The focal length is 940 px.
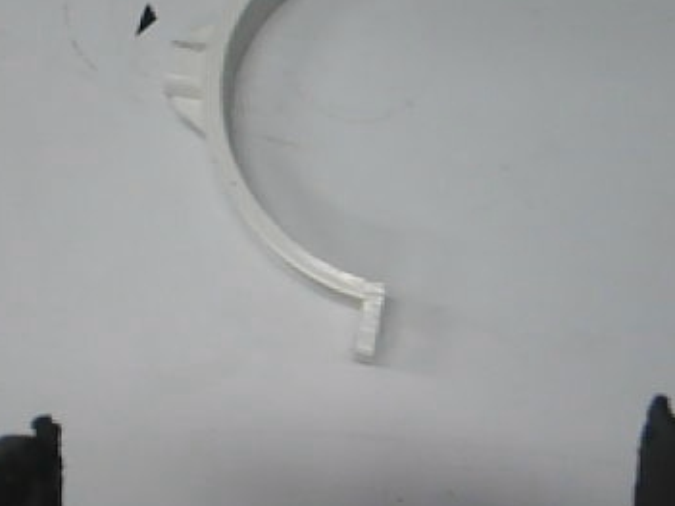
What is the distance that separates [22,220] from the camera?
0.286 metres

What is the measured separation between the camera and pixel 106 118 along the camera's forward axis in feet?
0.962

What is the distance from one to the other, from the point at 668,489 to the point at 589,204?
18.6cm

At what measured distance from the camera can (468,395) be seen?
0.896 ft

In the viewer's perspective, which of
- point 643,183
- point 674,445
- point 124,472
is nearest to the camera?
point 674,445

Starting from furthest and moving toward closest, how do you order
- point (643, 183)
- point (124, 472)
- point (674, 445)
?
point (643, 183), point (124, 472), point (674, 445)

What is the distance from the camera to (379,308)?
27.5 cm

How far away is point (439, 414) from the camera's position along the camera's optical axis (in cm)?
27.2

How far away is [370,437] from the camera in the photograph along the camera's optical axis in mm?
270

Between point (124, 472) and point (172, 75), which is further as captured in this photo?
point (172, 75)

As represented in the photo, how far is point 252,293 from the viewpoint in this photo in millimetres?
280

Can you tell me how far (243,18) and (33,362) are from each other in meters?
0.123

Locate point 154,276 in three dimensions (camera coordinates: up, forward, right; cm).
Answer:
(-0.7, 28.2, -5.5)

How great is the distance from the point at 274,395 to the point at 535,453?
0.077 meters

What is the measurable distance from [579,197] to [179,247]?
122 millimetres

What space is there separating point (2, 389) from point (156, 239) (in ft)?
0.202

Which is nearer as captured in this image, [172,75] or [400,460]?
[400,460]

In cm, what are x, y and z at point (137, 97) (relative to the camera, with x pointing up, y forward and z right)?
(4.8, 29.5, -6.2)

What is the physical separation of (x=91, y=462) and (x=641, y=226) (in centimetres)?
17.6

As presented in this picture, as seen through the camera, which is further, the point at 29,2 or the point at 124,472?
the point at 29,2

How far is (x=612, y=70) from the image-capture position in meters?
0.297

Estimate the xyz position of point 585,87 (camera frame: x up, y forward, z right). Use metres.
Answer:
(0.052, 0.295, 0.077)

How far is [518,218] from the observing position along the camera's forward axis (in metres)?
0.286
